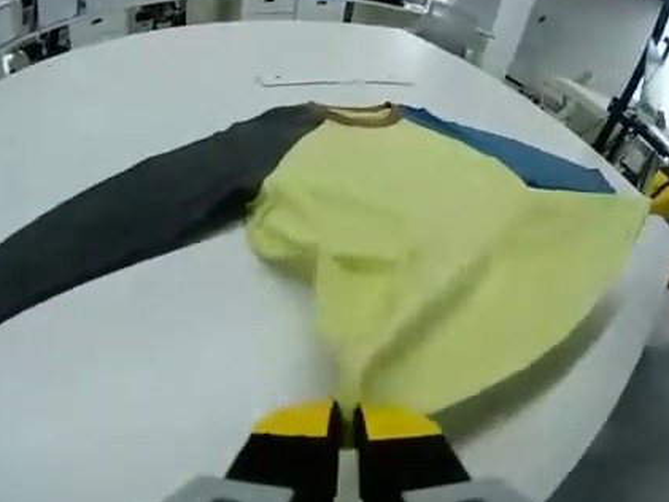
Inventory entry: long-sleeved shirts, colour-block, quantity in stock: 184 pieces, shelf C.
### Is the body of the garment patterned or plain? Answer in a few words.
Plain, with no pattern

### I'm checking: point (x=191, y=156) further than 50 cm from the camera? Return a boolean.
False

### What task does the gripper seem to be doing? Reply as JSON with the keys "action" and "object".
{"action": "spreading out or folding", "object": "long-sleeved shirt"}

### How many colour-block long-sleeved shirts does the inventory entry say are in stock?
The entry says there are 184 pieces in stock.

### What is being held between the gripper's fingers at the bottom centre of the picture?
It is part of the yellow-green fabric of a shirt.

